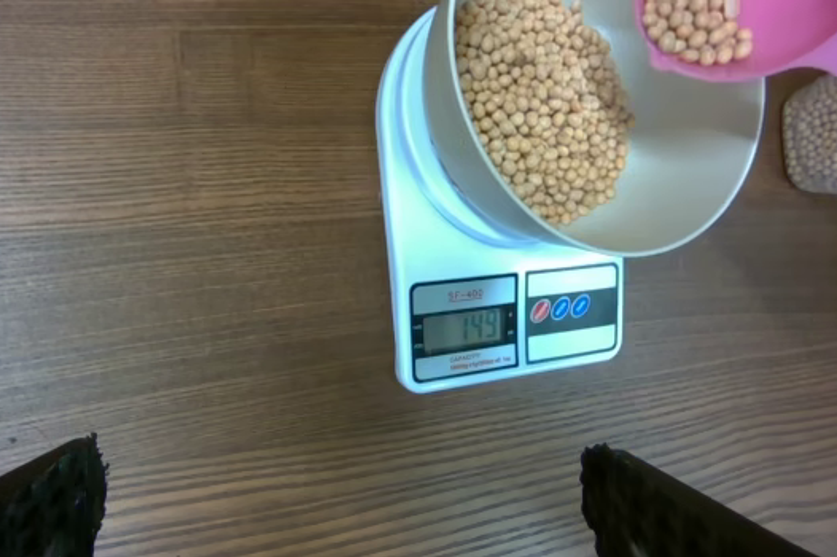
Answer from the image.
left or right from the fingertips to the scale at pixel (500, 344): right
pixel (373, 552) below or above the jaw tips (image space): below
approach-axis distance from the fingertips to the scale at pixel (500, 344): 0.181 m
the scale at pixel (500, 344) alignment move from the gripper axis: right by 0.083 m, then down by 0.087 m
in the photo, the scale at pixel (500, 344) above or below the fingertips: above
